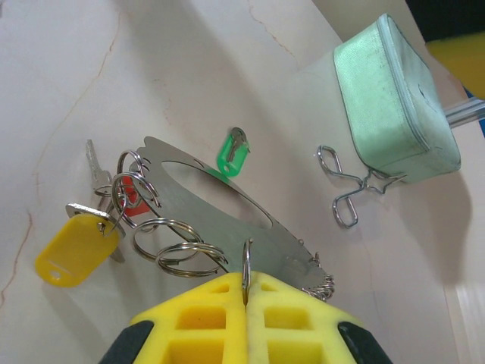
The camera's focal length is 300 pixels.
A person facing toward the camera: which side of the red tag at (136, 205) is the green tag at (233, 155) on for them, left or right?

left

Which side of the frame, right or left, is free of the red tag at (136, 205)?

right

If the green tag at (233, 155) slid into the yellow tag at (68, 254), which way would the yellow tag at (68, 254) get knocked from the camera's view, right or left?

left

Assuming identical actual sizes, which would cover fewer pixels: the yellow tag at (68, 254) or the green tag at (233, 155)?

the green tag

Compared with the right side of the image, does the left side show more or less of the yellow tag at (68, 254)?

more

